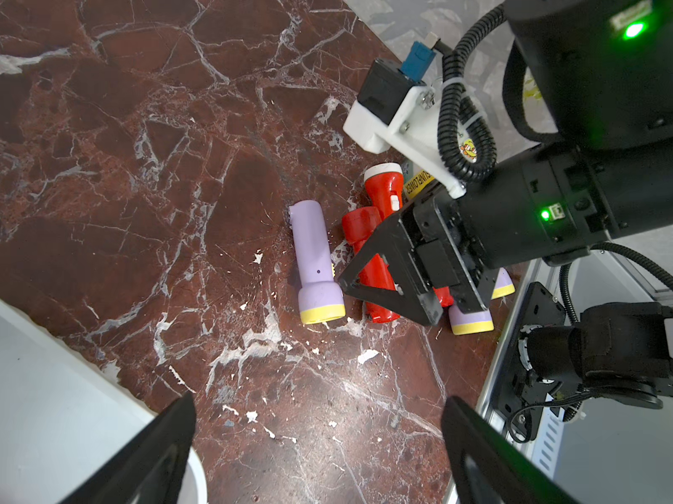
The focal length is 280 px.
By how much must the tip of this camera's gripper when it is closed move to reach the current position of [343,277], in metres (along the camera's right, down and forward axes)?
(0.011, -0.030, 0.132)

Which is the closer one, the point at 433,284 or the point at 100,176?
the point at 433,284

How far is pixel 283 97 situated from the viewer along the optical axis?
36.9 centimetres

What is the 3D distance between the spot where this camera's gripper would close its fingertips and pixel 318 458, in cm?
22.5

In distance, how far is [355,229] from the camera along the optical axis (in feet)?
1.058

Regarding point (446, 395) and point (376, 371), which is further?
point (446, 395)

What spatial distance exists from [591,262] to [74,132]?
30.31 inches

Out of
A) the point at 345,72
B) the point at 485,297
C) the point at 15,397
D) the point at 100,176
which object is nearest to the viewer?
the point at 485,297

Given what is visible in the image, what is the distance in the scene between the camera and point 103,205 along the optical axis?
0.826 feet

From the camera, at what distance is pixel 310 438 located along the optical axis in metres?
0.275

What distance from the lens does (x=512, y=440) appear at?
369mm

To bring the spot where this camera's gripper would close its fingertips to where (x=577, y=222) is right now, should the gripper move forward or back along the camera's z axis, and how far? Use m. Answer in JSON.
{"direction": "forward", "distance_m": 0.049}

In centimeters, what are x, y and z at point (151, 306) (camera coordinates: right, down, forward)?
(-17.0, 4.7, 24.8)

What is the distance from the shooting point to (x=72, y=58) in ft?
0.896

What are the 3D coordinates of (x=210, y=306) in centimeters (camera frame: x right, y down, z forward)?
(-12.4, 5.0, 26.8)

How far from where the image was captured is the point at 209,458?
0.237 m

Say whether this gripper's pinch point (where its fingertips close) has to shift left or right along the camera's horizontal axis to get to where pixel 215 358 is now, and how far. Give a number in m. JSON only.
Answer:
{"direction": "left", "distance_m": 0.108}

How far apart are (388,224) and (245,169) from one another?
21.6 centimetres

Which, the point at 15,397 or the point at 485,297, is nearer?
the point at 485,297

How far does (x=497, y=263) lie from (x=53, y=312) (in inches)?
13.18

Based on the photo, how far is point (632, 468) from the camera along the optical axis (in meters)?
0.440

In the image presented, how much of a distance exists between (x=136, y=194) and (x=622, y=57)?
0.333m

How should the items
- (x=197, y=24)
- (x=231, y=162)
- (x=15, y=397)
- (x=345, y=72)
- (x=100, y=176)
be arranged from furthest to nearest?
(x=345, y=72), (x=197, y=24), (x=231, y=162), (x=100, y=176), (x=15, y=397)

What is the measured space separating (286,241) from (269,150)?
0.110m

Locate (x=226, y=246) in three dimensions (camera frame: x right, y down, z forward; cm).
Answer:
(-11.6, -0.5, 28.9)

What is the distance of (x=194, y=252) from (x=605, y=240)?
302 mm

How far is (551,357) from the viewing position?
0.371m
